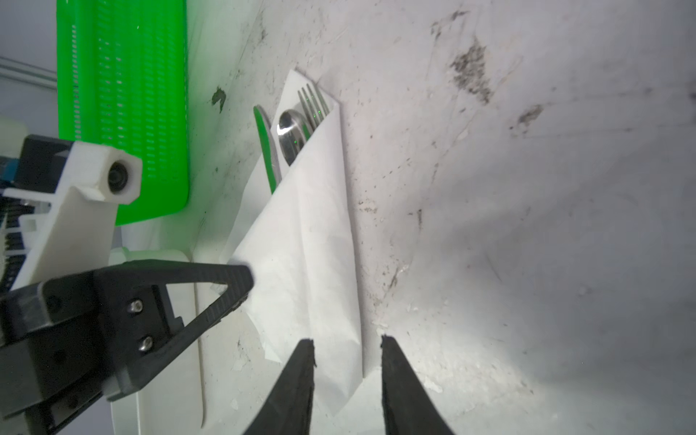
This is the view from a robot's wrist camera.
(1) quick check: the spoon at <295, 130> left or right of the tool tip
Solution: For alignment with the spoon at <295, 130>, the direction of travel is left.
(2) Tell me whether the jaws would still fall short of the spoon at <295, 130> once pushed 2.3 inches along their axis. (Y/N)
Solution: Y
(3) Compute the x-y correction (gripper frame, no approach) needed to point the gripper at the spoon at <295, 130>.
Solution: In the tool frame, pointing the fingers straight at the spoon at <295, 130> calls for a shift of 1.3 inches to the left and 2.2 inches up.
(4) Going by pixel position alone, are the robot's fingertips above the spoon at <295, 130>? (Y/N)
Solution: N.
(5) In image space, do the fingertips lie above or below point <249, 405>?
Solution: In the image, the fingertips are above point <249, 405>.
